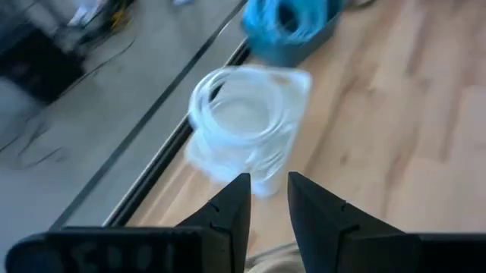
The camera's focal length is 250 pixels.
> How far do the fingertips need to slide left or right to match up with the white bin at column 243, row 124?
left: 1.4 cm
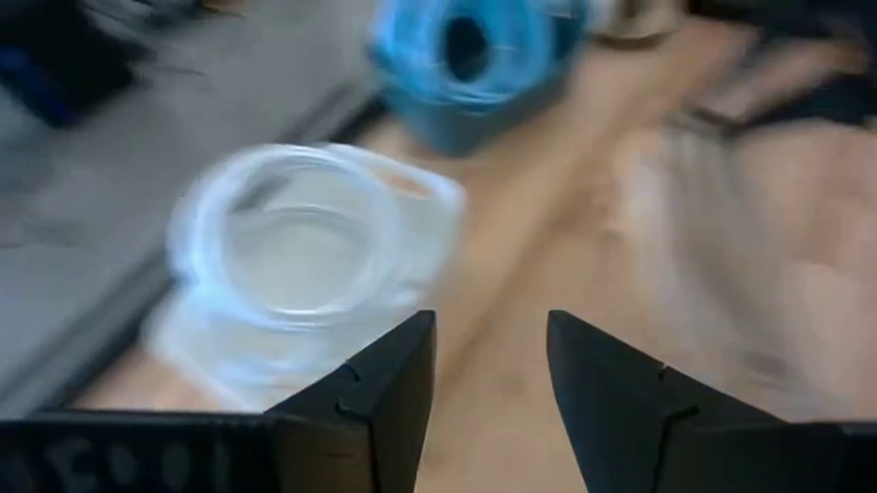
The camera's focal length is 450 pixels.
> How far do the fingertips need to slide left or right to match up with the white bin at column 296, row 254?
left: 12.0 cm
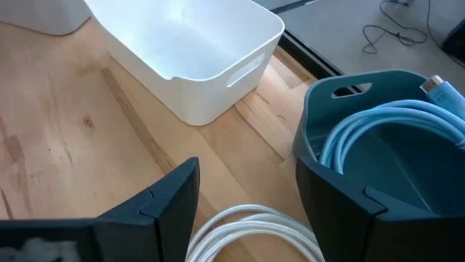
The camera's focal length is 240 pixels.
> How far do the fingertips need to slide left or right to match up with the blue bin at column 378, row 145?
right: 15.6 cm
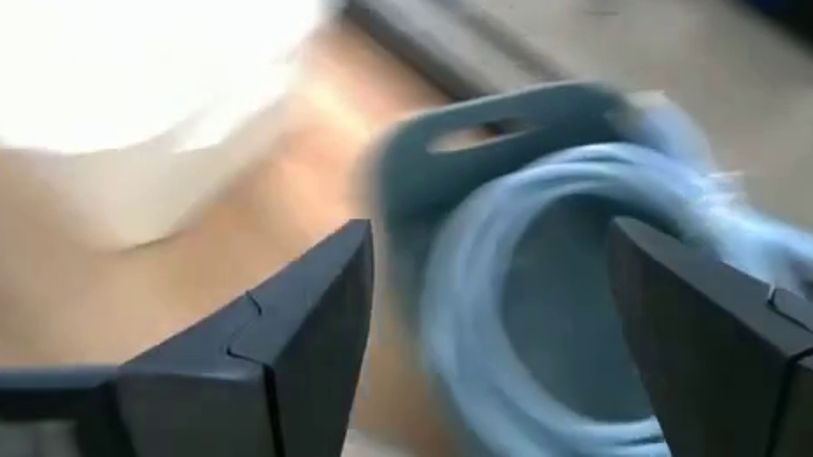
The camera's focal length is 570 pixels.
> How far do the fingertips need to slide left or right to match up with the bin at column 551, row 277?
right: 3.9 cm
